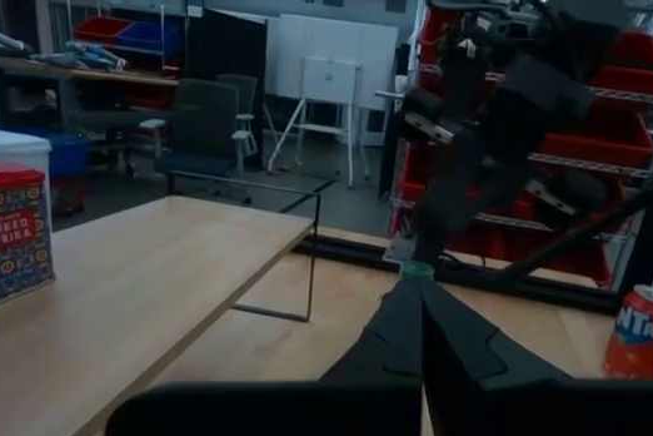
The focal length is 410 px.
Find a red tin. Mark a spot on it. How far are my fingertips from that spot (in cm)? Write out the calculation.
Where the fingertips would meet: at (425, 300), depth ≈ 11.0 cm
Red tin: at (10, 232), depth ≈ 25.8 cm
Forward = object depth − fingertip depth = 25.8 − 11.0 = 14.8 cm
Right of the fingertips ≈ -25.3 cm
Down from the fingertips ≈ -1.7 cm
Straight-line distance = √(forward² + right² + down²) = √(14.8² + (-25.3)² + (-1.7)²) = 29.4 cm
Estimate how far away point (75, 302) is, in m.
0.276
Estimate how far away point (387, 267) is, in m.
0.780
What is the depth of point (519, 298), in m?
0.749
